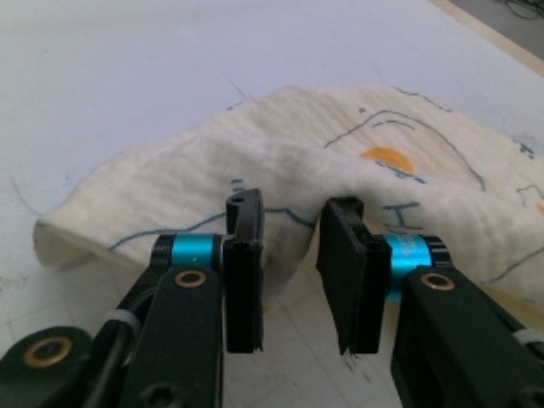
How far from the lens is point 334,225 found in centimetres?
9.5

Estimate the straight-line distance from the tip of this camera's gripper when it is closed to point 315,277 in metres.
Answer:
0.072

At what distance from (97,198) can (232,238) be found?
61mm

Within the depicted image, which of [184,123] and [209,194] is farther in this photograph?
[184,123]

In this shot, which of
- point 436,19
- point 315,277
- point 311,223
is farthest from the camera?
point 436,19

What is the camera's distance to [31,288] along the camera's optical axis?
0.142 meters

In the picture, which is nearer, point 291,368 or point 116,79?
point 291,368

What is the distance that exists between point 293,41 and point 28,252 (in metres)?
0.258

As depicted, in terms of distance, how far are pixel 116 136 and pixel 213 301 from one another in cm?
16.7

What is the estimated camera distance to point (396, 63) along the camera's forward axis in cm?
33.5

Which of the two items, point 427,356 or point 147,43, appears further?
point 147,43

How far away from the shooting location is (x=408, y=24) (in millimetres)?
397

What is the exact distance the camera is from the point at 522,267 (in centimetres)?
13.0

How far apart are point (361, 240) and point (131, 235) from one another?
70 mm

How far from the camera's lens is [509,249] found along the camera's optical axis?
124 millimetres

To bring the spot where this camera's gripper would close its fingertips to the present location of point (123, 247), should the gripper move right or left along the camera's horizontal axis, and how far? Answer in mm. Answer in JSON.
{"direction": "left", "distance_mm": 50}

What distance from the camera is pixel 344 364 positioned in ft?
0.512

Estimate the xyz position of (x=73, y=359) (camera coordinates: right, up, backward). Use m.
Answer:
(-0.029, -0.023, -0.052)

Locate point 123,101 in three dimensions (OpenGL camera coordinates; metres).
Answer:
(-0.091, 0.063, -0.220)

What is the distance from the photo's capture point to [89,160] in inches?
7.35

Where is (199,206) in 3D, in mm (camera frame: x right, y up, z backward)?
(-24, -1, -120)

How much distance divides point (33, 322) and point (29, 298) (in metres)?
0.010

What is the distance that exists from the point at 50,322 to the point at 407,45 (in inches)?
14.69

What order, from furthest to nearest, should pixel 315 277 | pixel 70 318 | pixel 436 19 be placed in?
pixel 436 19, pixel 315 277, pixel 70 318

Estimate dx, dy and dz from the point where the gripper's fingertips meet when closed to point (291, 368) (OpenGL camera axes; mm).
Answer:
(3, -59, -35)

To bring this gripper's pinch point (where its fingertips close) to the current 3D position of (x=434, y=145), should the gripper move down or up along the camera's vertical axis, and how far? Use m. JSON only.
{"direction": "up", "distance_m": 0.038}

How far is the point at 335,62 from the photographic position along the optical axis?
311mm
